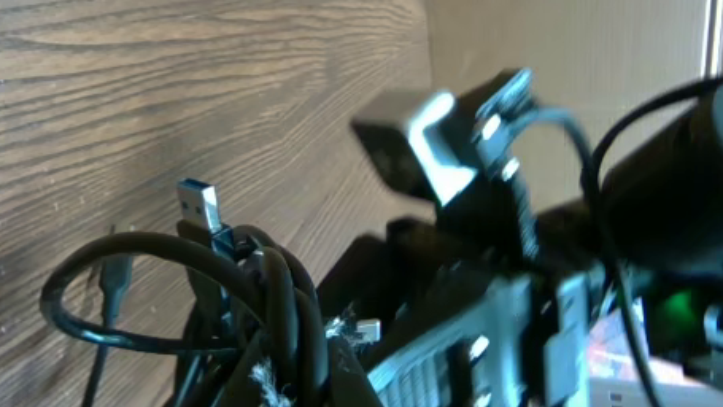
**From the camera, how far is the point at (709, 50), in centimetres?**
84.1

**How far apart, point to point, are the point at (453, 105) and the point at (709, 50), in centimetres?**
85.0

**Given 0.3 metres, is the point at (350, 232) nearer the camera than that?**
Nope

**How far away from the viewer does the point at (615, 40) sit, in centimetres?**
86.1

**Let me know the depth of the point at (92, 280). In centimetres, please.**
20.9

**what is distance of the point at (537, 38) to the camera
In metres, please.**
0.884

